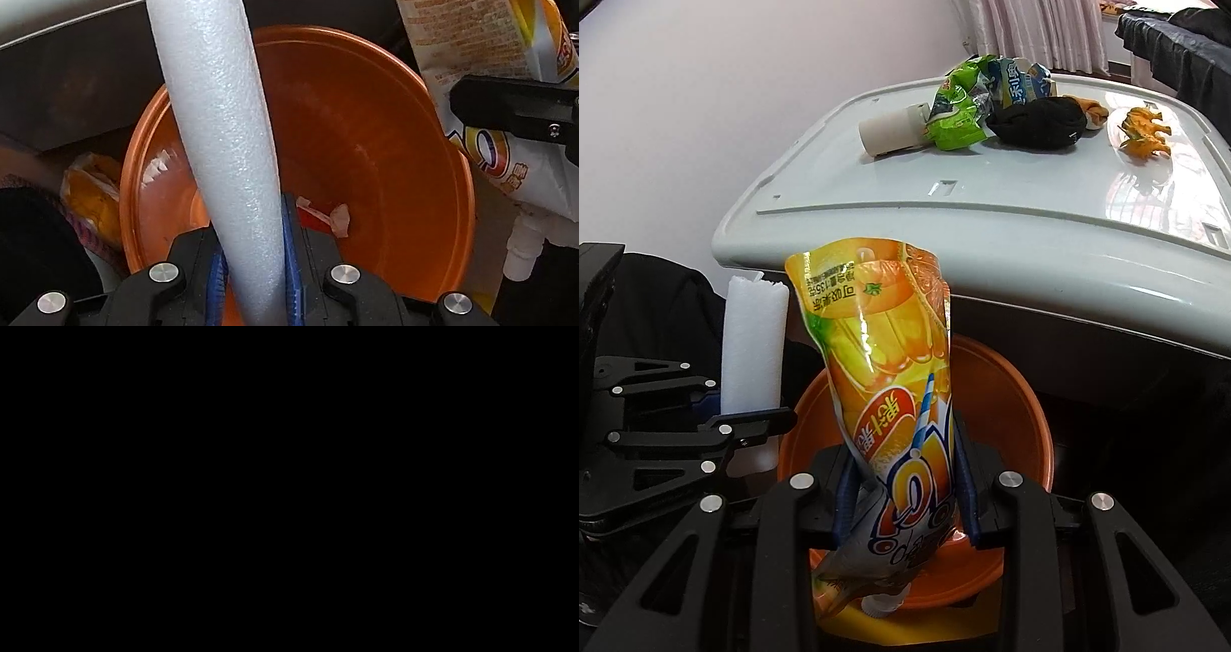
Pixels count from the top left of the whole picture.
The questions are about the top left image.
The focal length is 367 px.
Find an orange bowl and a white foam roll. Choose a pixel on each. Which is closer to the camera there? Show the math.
Orange bowl: pixel (360, 112), depth ≈ 29.4 cm
White foam roll: pixel (222, 112), depth ≈ 7.3 cm
Comparison: 7.3 < 29.4
Answer: white foam roll
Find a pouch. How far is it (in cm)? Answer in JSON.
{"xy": [480, 10], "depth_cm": 8.8}
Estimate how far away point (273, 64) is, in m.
0.27
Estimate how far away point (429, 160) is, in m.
0.26
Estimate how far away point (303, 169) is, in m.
0.40
